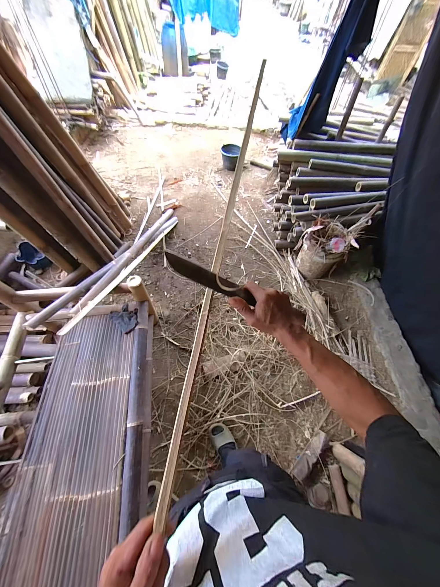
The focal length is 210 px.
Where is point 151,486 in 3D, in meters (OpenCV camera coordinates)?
(-0.330, 0.922, 1.021)

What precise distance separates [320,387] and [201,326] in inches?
9.36

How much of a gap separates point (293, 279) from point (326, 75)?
59.01 inches

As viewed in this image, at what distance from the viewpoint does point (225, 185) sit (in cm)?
237.5

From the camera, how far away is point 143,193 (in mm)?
2238

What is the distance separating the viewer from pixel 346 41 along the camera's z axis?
140.4 cm

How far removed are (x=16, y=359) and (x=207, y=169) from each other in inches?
98.08

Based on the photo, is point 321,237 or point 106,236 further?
point 106,236

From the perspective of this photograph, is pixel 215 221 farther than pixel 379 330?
Yes

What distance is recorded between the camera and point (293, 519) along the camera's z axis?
29.9 centimetres

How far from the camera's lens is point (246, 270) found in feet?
5.982

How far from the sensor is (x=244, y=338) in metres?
1.501

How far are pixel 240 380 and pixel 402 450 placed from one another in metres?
1.133

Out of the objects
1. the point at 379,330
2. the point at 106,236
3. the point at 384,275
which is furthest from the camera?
the point at 384,275

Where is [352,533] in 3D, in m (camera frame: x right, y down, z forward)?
(0.149, 0.269, 0.239)

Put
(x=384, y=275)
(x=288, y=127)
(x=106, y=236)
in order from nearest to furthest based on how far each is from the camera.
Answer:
1. (x=106, y=236)
2. (x=384, y=275)
3. (x=288, y=127)

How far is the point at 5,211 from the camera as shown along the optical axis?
1170 mm

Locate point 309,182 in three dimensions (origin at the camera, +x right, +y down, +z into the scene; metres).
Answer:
(0.725, -0.907, 1.736)

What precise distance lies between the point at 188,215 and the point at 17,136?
126.8 cm

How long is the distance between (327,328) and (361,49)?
6.227ft

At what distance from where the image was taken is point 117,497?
80.1 centimetres

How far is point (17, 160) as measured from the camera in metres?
1.079

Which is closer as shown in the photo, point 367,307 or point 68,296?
point 68,296
